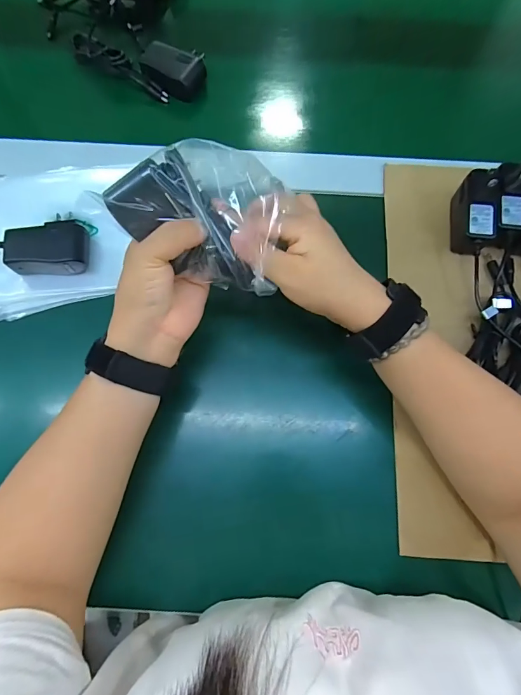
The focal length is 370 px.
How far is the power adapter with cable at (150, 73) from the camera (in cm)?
45.1
